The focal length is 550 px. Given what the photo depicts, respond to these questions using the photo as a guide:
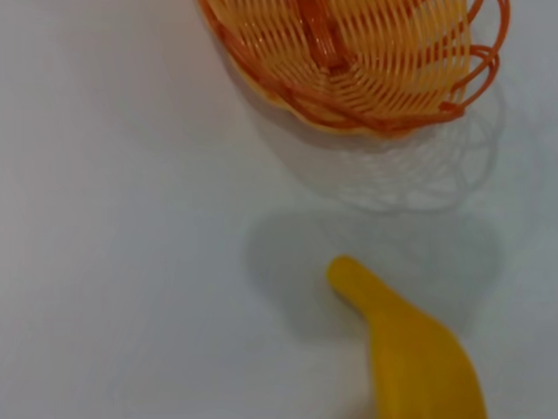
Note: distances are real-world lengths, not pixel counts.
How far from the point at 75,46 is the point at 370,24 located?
5.19 inches

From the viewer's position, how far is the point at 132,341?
7.82 inches

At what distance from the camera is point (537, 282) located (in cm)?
23.1

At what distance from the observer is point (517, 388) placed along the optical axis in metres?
0.214

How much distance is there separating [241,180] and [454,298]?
0.325 feet

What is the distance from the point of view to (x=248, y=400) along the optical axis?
197 millimetres

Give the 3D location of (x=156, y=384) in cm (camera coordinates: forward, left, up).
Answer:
(19.4, 4.3, -6.2)

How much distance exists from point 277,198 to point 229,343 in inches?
2.43

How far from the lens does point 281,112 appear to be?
0.242 metres

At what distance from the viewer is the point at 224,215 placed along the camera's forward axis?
0.221m

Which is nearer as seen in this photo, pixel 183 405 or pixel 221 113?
pixel 183 405

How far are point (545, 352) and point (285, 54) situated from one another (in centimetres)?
16.5

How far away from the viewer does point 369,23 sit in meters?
0.256

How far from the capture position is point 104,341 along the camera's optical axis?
19.7 cm

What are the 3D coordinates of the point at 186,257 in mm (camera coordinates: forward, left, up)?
(212, 36, -18)

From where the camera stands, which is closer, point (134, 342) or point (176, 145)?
point (134, 342)

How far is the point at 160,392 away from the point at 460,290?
12.4 cm

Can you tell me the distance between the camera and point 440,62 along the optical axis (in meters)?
0.237

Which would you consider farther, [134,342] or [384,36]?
[384,36]

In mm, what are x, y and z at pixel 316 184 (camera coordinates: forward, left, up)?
(231, -16, 11)

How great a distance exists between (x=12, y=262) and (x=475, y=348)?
178 millimetres
